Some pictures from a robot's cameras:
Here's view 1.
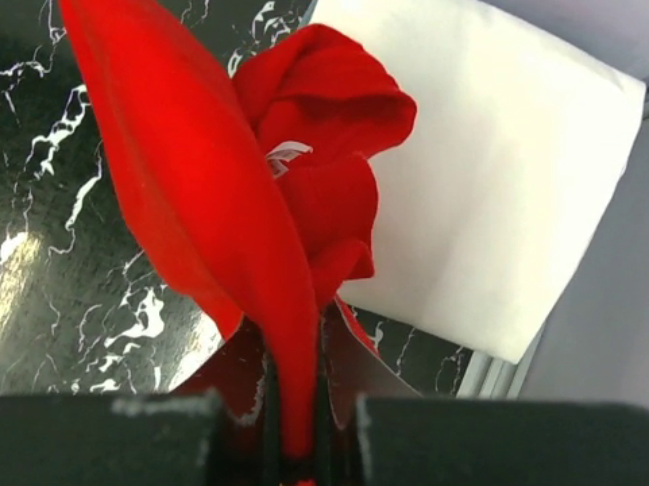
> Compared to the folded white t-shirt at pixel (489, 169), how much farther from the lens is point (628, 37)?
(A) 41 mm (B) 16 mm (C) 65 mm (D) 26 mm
C
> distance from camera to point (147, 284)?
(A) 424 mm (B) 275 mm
A
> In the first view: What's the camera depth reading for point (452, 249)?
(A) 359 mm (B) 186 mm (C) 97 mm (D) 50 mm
A
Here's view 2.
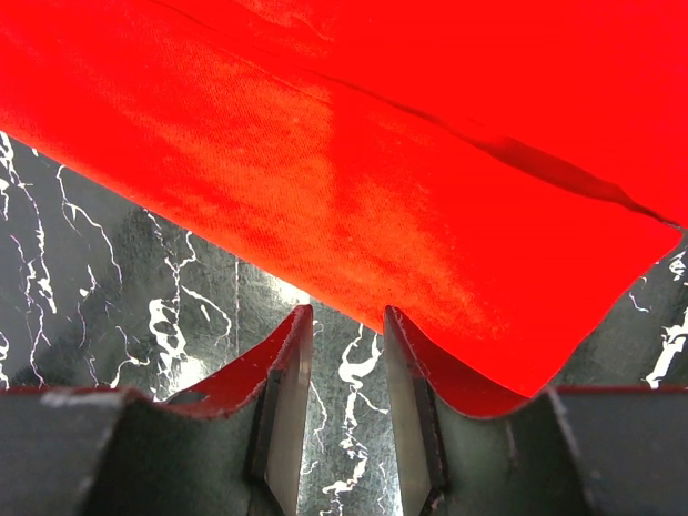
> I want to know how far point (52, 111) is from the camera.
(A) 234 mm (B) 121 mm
A
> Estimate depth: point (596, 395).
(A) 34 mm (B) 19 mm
A
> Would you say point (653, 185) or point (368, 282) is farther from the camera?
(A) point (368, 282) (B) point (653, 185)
A
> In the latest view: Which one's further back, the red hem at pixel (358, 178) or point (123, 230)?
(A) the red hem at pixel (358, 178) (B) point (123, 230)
B
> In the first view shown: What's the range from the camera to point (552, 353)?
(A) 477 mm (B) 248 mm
A
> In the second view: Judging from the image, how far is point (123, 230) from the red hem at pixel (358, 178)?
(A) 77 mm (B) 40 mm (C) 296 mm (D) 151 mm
D
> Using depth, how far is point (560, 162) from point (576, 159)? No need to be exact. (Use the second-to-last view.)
12 mm
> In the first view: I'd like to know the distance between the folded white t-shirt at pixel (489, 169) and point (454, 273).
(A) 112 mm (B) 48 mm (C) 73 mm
C
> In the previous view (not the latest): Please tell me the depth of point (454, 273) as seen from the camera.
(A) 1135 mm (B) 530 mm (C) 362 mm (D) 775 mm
C
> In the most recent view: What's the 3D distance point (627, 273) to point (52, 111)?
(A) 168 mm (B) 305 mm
B
